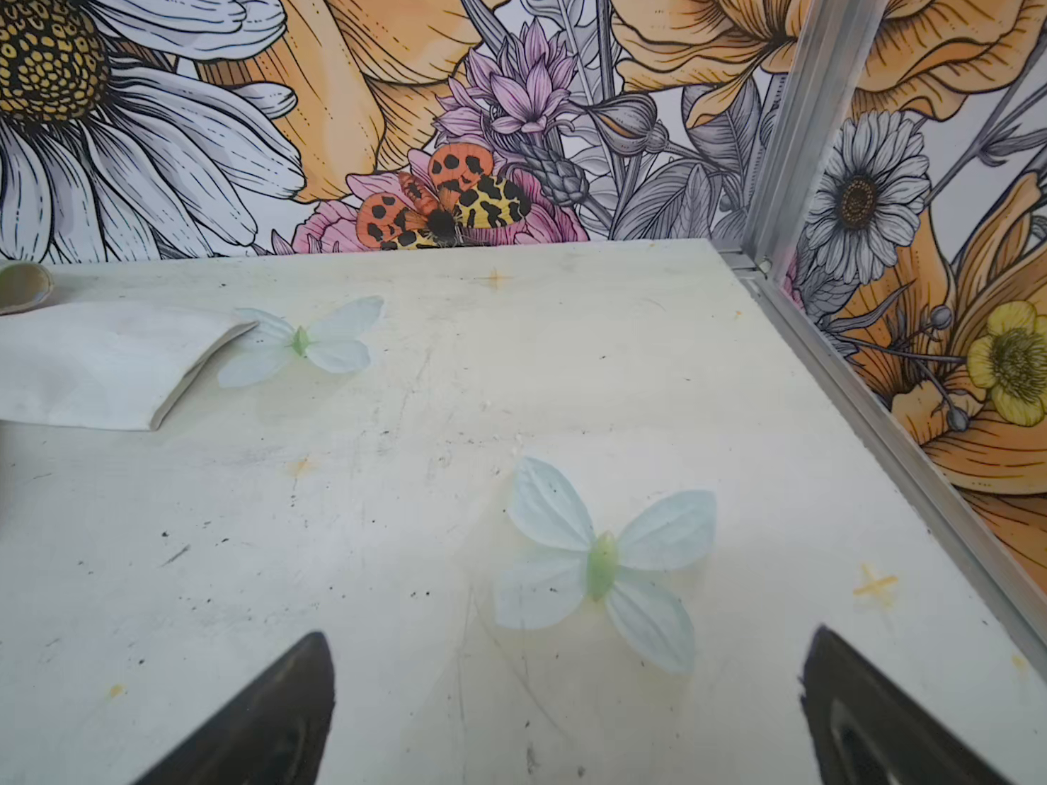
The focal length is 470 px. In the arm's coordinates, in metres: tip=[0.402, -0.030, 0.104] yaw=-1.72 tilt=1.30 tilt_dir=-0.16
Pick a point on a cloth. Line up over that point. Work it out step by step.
Cloth: pixel (83, 364)
Where the gripper would land: (553, 775)
Error right in the image ≈ -0.271 m
Error up in the image ≈ 0.176 m
Image right, in the arm's axes = (cos(yaw), sin(yaw)) = (cos(-1.72), sin(-1.72)) = (-0.149, -0.989)
Image up, in the arm's axes = (-sin(yaw), cos(yaw)) = (0.989, -0.149)
Move = error right × image right + error up × image up = -0.271 × (-0.149, -0.989) + 0.176 × (0.989, -0.149) = (0.214, 0.242) m
New position = tip + move = (0.402, -0.030) + (0.214, 0.242) = (0.616, 0.212) m
Length of the move = √(0.214² + 0.242²) = 0.323 m
Already lined up (within 0.02 m)? 0.323 ≥ 0.02, so no
